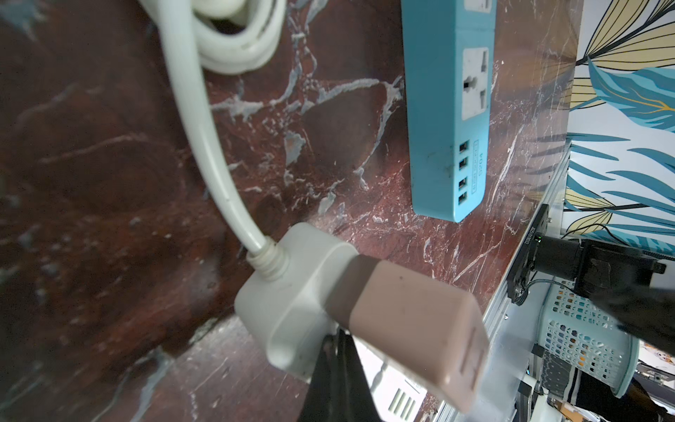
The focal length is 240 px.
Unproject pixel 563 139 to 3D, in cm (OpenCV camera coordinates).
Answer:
(49.5, -14.4, 51.3)

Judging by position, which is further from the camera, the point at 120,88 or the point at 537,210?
the point at 537,210

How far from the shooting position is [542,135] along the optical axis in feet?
1.275

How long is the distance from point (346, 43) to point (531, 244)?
480mm

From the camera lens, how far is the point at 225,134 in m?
0.086

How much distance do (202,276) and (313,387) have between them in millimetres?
55

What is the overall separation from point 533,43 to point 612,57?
1.180ft

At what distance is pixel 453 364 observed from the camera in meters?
0.062

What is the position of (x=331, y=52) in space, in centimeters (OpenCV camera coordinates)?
(-0.2, -6.8, 10.8)

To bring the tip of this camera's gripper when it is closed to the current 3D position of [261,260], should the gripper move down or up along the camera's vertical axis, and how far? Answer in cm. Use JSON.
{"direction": "up", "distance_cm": 3.3}

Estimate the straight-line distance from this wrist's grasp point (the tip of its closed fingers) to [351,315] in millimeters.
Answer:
28

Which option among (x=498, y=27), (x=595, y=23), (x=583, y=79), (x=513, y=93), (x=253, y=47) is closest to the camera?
(x=253, y=47)

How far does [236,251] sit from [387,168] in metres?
0.098

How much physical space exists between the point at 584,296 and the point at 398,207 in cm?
42.1

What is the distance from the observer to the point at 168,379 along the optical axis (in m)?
0.088

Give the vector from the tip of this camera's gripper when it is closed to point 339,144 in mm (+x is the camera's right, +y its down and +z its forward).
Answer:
(2, -82, 25)

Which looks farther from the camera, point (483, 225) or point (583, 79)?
point (583, 79)

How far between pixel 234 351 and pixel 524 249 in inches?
19.30

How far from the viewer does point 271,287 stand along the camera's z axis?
8.7 cm

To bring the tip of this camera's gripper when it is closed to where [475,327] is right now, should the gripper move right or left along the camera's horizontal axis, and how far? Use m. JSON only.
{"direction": "right", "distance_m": 0.041}

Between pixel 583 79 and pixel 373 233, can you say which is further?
pixel 583 79

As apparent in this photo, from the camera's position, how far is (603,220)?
0.623 m

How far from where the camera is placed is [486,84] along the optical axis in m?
0.148

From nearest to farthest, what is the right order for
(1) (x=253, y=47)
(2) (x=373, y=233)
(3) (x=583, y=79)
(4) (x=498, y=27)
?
(1) (x=253, y=47) < (2) (x=373, y=233) < (4) (x=498, y=27) < (3) (x=583, y=79)

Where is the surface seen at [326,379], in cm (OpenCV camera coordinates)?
(-0.3, 4.7, 7.0)

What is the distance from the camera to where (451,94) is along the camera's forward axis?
0.419 feet

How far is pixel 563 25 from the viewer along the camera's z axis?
352 millimetres
